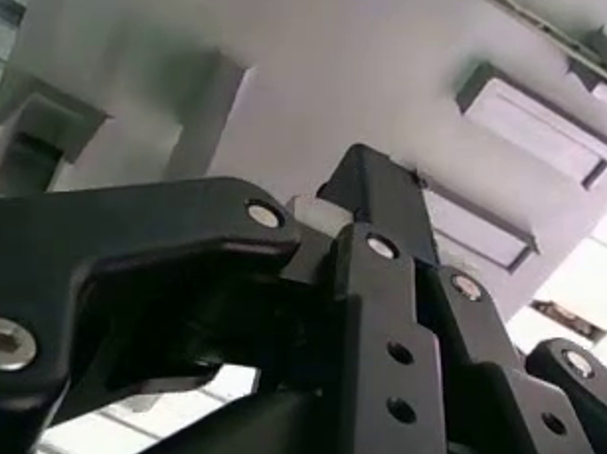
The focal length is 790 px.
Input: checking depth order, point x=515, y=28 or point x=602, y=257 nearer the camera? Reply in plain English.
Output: Checking point x=515, y=28 against point x=602, y=257, the one with less depth is point x=515, y=28.
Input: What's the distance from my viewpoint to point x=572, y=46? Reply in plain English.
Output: Point x=572, y=46 appears at a camera distance of 25.8 centimetres.
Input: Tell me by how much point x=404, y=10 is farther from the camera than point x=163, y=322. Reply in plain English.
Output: Point x=404, y=10 is farther from the camera than point x=163, y=322 by 14.8 centimetres.
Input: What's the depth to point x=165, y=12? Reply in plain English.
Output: The scene depth at point x=165, y=12 is 26.4 centimetres.
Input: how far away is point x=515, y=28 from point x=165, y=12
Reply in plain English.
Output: Point x=165, y=12 and point x=515, y=28 sit about 11.7 centimetres from each other.
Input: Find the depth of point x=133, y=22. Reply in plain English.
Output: The distance from the camera to point x=133, y=22 is 26.6 centimetres.
